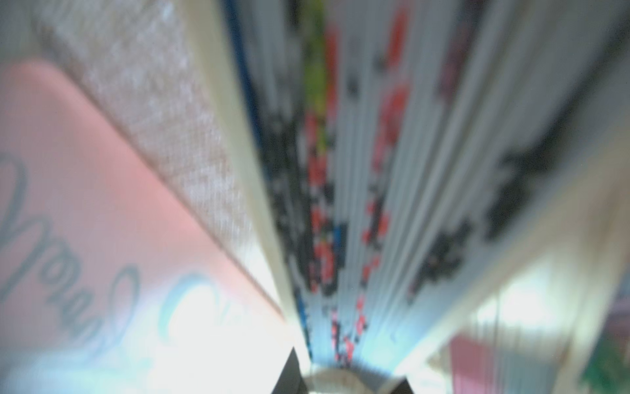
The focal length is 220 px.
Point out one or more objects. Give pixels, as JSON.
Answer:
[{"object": "slim pale-bamboo folding fan", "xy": [358, 205]}]

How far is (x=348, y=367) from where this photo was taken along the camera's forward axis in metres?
0.062

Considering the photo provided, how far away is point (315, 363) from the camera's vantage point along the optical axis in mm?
63

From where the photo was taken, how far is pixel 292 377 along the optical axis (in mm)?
61

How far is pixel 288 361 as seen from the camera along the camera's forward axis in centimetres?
6.4

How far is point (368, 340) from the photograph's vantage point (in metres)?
0.057

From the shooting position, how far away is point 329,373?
0.064 meters

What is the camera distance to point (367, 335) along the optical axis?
56mm
